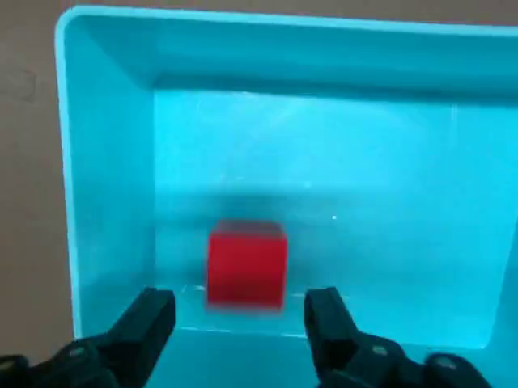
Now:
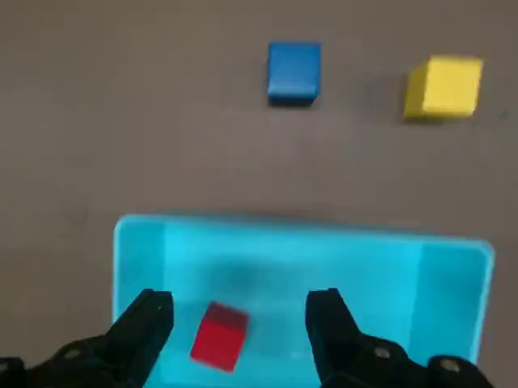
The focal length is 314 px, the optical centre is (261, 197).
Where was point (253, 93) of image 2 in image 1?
out of view
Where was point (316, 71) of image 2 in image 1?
out of view
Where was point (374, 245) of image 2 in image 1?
[462, 125]
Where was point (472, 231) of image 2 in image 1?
out of view
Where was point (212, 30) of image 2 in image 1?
out of view
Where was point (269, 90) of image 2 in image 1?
out of view
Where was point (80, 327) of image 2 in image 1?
[38, 259]
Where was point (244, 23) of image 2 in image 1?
out of view
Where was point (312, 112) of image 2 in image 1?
out of view
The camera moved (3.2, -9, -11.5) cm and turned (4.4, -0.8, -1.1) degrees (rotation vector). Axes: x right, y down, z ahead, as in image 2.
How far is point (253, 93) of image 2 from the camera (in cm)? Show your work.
In image 1: out of view, so can't triangulate
Depth ≈ 34.5 cm
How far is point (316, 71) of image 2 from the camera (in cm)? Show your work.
In image 1: out of view, so can't triangulate
Depth ≈ 29.5 cm
